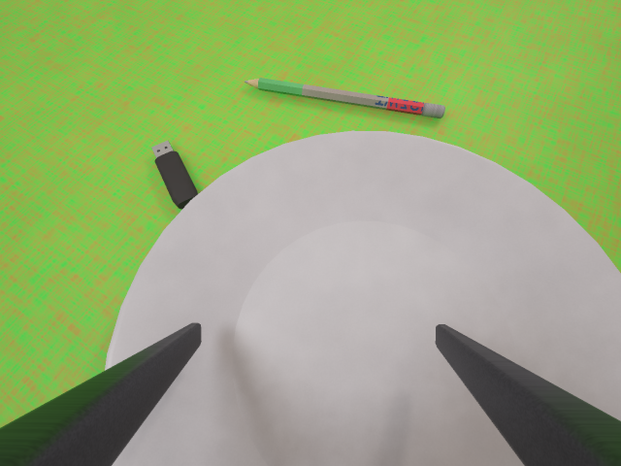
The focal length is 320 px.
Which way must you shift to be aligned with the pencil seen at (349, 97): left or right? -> right
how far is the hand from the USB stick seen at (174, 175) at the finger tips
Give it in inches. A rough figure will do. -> 5
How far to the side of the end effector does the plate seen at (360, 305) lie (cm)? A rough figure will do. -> right: 2
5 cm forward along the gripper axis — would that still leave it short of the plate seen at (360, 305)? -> nope
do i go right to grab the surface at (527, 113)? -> yep
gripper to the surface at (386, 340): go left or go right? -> right
